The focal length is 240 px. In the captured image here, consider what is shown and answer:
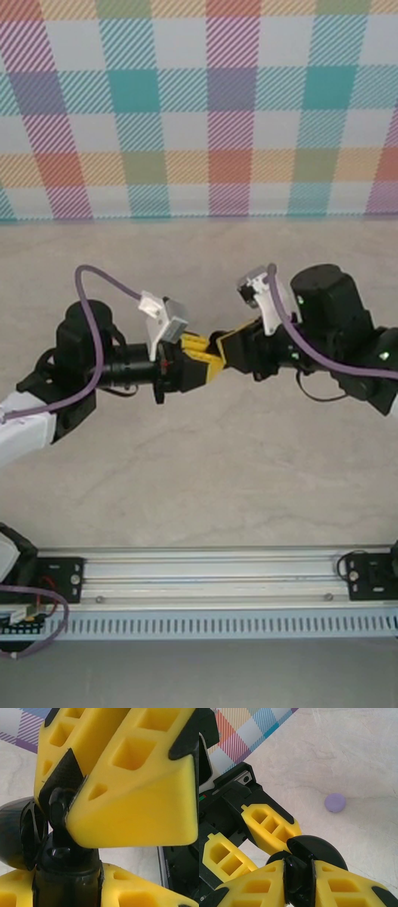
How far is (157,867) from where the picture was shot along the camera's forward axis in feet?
1.616

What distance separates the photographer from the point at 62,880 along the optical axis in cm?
6.6

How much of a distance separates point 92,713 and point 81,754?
0.015 m

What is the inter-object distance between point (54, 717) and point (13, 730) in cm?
68.0

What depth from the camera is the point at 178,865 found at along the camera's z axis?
0.478 metres

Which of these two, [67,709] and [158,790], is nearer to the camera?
[158,790]

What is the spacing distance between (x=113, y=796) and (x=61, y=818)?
0.018 meters

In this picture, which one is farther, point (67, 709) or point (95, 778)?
point (67, 709)

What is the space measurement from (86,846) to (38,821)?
2.3 cm

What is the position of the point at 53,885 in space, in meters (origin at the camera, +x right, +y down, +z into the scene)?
(-0.013, 0.022, 0.066)

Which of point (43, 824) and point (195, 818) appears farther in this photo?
point (43, 824)

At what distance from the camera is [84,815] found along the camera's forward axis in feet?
0.219

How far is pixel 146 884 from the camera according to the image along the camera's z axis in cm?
7.4

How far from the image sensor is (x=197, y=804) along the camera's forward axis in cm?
6.8

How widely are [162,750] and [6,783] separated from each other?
1.613 feet

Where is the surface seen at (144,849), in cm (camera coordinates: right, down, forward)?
(9.0, 8.6, 51.9)

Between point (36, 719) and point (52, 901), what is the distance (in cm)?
68.8

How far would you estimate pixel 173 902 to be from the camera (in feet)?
0.219

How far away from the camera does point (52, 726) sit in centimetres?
9.2

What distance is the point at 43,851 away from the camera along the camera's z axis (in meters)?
0.073

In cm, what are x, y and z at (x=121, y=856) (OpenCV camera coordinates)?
(4.1, 9.4, 47.5)
